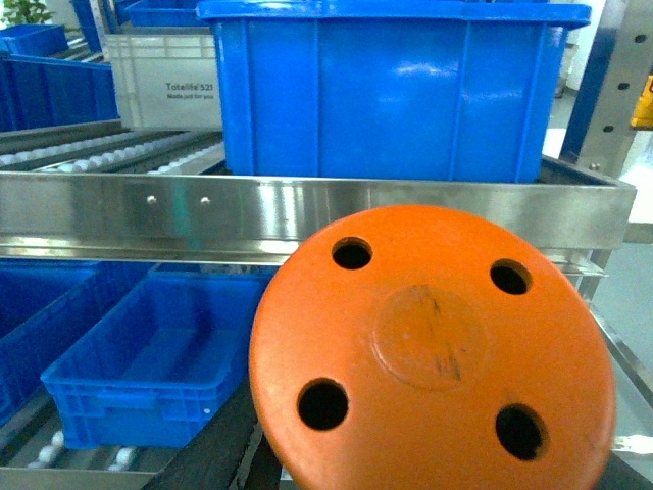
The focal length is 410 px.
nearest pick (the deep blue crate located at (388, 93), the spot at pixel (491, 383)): The spot at pixel (491, 383).
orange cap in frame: Yes.
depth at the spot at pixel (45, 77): 960 mm.
